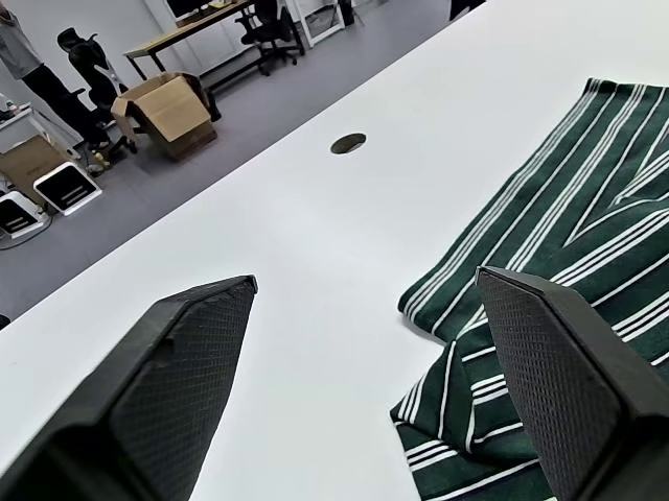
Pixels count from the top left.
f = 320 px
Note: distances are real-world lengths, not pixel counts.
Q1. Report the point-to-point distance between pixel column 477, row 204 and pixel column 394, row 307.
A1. Approximately 12.8cm.

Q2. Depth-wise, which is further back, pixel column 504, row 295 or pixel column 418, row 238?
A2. Pixel column 418, row 238.

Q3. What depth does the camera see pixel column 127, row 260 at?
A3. Approximately 38.1cm.

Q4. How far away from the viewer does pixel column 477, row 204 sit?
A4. Approximately 28.2cm.

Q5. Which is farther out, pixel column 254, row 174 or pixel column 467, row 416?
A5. Pixel column 254, row 174.

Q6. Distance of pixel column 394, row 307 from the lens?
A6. Approximately 23.3cm.

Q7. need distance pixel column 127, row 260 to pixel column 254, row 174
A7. Approximately 19.2cm.

